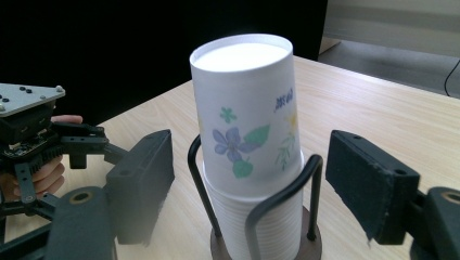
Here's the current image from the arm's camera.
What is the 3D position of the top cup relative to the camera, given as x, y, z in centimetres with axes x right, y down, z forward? (0.6, -2.8, 10.5)
